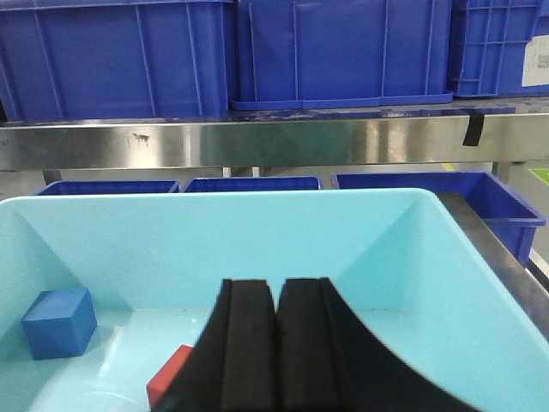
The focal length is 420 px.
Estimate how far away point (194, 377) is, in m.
0.076
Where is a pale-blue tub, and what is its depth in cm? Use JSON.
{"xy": [257, 248], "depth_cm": 32.9}
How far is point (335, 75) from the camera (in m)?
0.687
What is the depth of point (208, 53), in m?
0.573
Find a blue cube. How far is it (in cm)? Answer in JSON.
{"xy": [59, 321], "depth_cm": 29.1}
